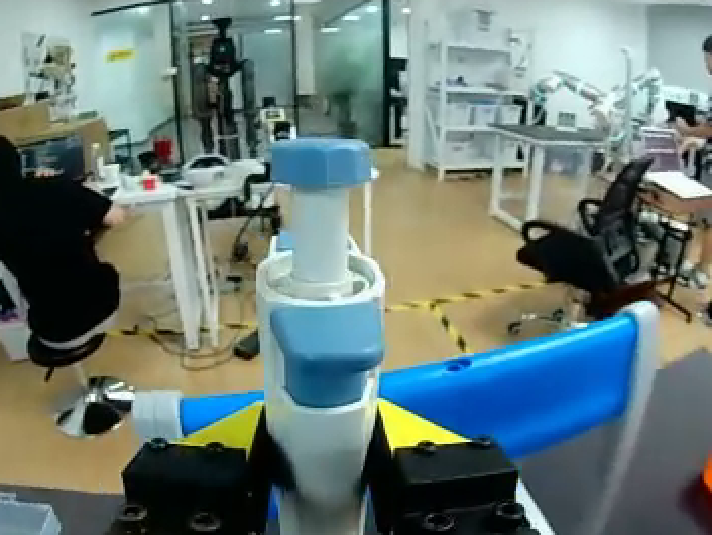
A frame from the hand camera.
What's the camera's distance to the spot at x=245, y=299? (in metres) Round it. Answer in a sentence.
The depth is 2.2 m.

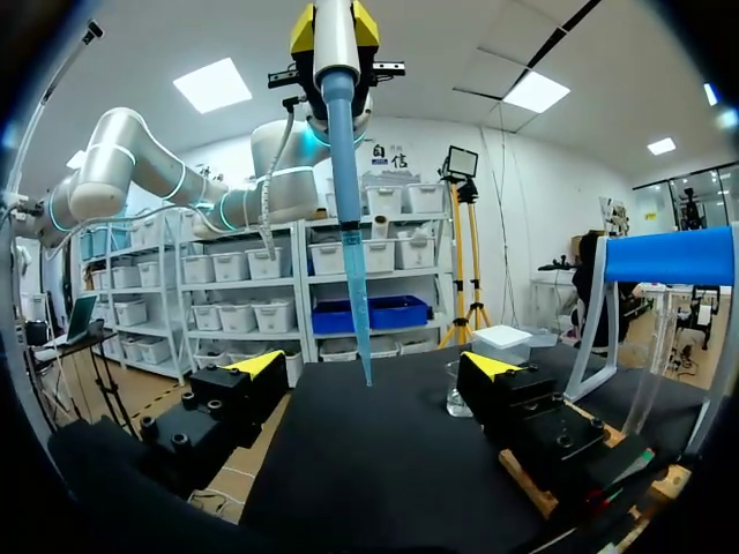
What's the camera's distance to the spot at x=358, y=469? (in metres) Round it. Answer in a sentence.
The depth is 0.2 m.

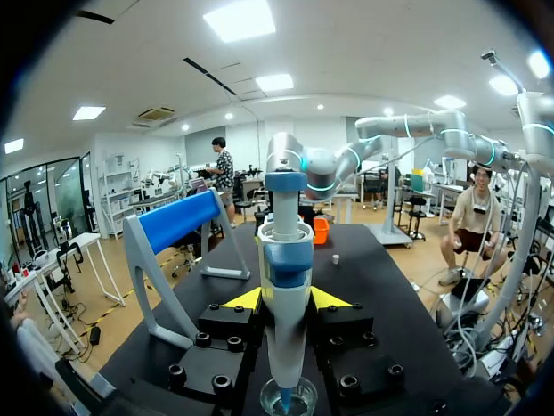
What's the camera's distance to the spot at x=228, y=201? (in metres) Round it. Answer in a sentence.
The depth is 3.2 m.

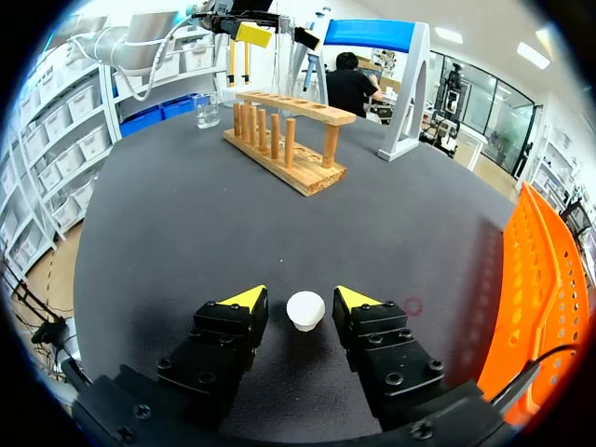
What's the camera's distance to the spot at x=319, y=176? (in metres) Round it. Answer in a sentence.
The depth is 0.2 m.

